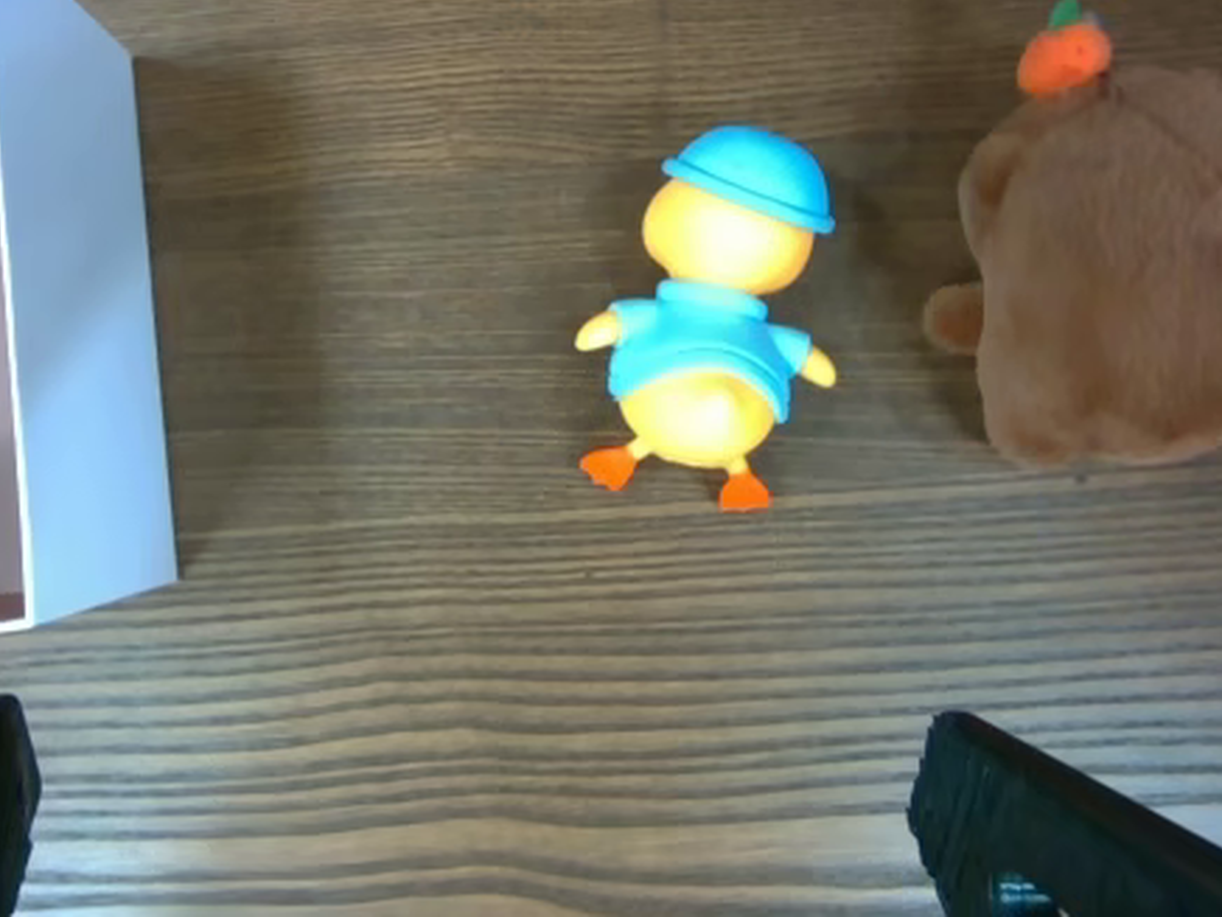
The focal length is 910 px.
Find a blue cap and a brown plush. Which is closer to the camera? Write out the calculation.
Blue cap: pixel (738, 161), depth ~ 26.3 cm
Brown plush: pixel (1167, 315), depth ~ 22.4 cm
Compare the depths: 22.4 < 26.3
Answer: brown plush
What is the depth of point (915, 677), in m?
0.297
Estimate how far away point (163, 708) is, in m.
0.313
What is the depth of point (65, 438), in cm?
25.3
